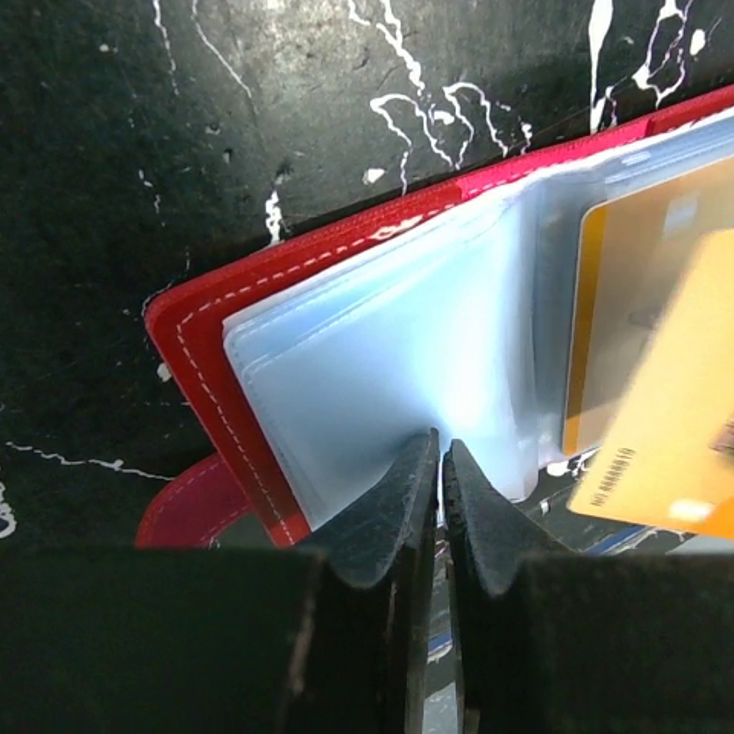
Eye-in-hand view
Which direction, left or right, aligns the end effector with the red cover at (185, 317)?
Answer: left
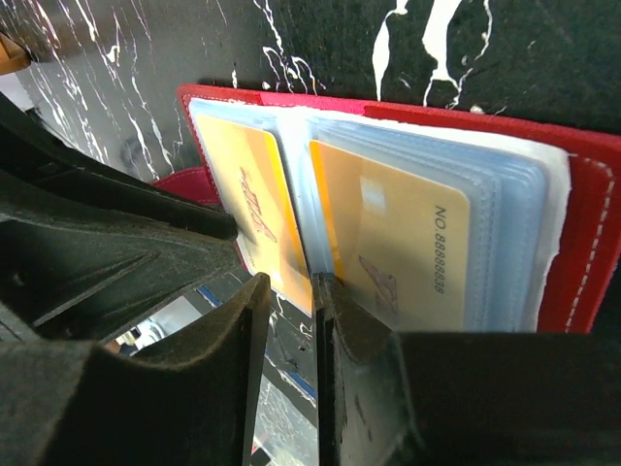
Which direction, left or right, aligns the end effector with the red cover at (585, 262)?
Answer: right
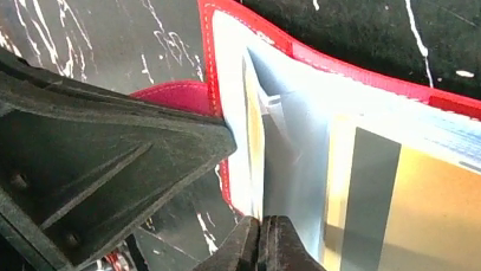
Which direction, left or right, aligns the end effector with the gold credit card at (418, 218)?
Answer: right
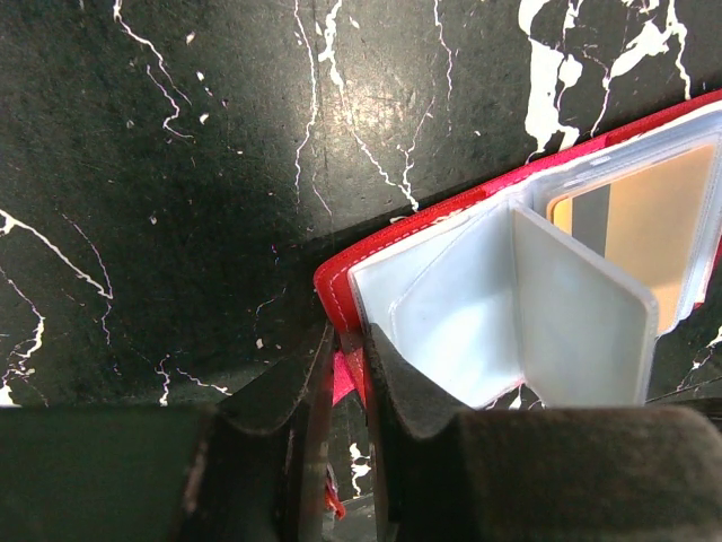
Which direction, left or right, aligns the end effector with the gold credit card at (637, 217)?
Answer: right
